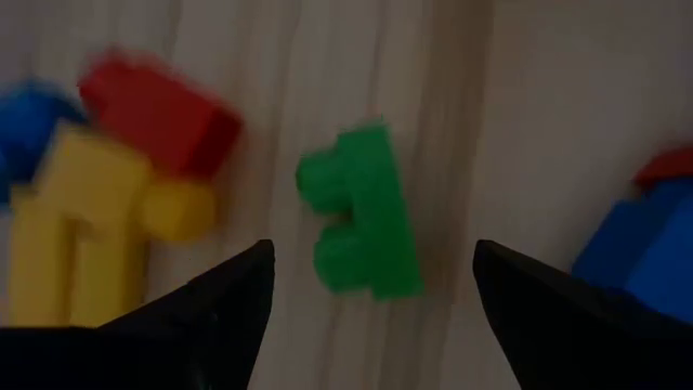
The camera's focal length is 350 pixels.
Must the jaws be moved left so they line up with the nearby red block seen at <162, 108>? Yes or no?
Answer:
yes
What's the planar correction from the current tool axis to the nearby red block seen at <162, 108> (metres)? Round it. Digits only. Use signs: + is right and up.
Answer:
(-0.08, 0.04)
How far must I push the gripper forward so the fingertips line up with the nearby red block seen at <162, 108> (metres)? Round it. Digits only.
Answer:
0.04
